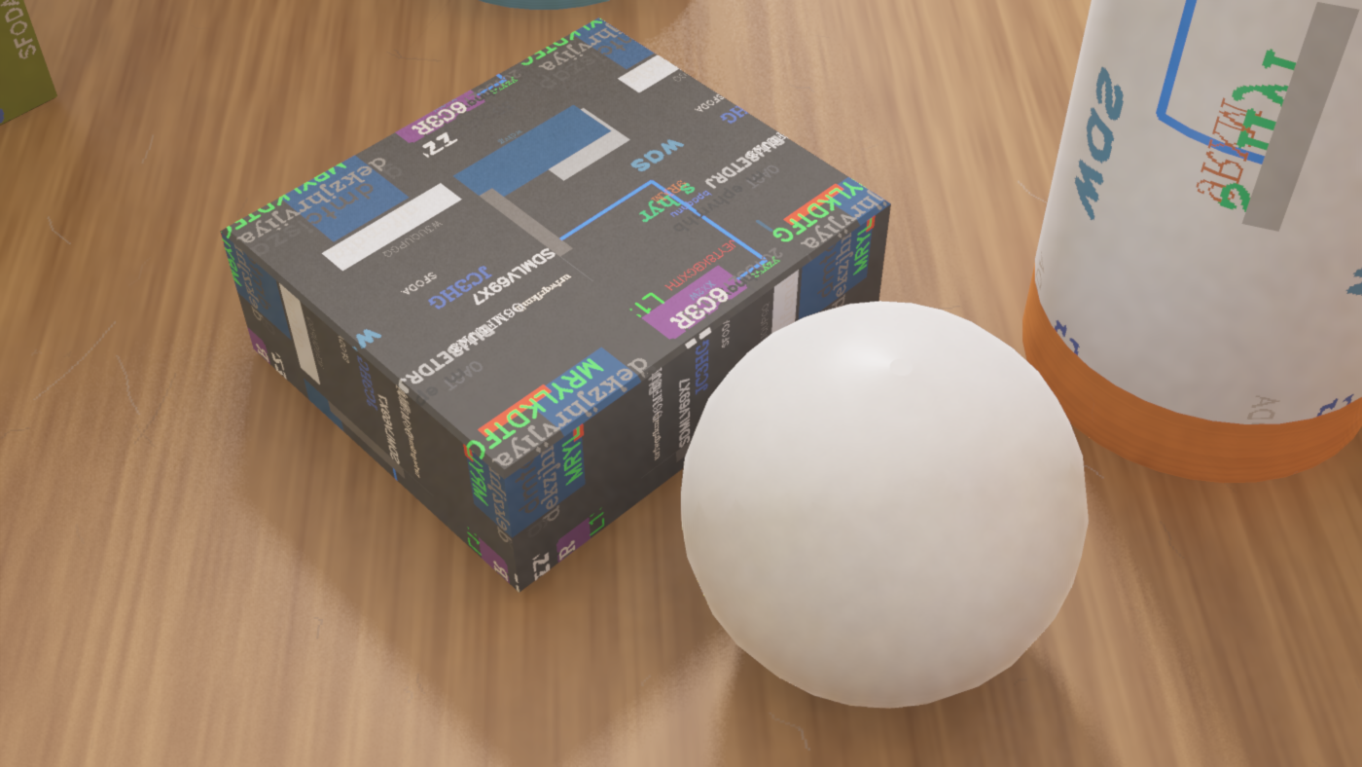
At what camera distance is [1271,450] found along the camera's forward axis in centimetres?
26.6

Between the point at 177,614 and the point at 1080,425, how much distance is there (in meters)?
0.15

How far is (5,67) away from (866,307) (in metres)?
0.20

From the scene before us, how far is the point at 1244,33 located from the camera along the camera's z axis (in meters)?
0.21

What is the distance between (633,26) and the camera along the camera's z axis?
1.167 feet

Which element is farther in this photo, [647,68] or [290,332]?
[647,68]

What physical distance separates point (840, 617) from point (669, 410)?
60mm

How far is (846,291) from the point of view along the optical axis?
28.1 centimetres

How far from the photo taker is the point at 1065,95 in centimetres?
34.0

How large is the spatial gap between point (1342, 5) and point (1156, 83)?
29 mm

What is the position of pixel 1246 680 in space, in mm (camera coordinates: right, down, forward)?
(85, 44, 247)

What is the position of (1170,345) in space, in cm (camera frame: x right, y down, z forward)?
(7.5, -0.6, 25.4)

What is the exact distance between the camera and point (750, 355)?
0.23 m

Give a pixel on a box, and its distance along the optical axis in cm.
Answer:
(549,286), 26.1 cm

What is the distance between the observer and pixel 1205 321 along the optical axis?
0.25m

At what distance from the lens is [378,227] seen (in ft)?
0.89

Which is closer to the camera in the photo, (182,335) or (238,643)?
(238,643)

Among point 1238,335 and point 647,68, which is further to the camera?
point 647,68
